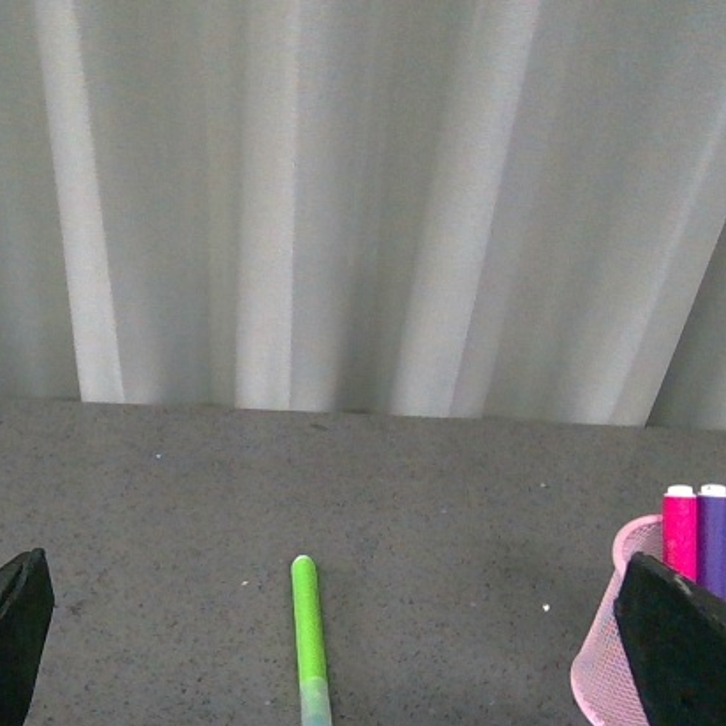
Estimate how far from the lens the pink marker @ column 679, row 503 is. around 14.0 inches
